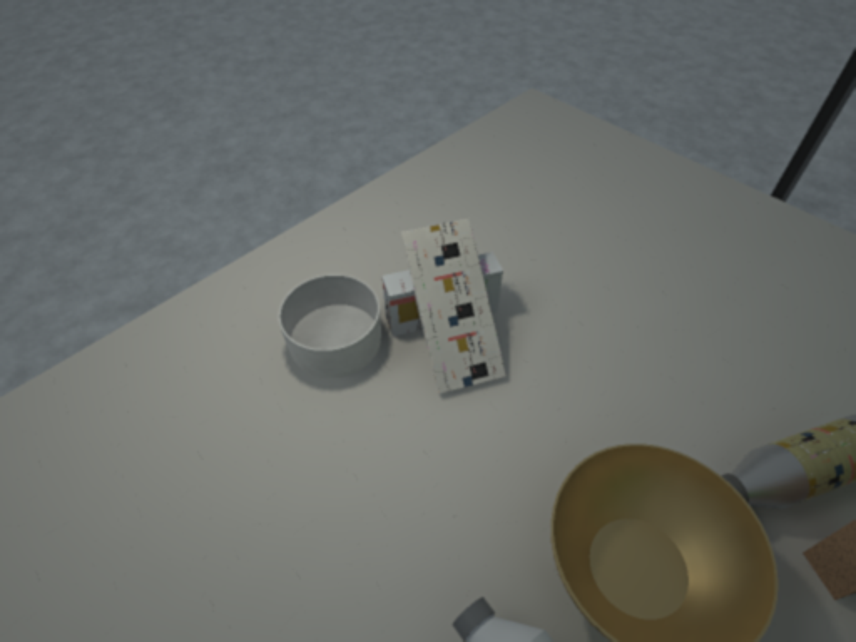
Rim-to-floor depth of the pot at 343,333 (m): 0.05
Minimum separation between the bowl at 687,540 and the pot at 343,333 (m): 0.23
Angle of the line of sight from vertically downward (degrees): 40
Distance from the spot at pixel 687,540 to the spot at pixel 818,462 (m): 0.13
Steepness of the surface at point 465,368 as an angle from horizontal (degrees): 38
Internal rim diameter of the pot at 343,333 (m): 0.10
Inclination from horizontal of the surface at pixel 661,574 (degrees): 0
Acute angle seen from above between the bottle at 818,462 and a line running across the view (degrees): 19
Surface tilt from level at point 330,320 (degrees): 0
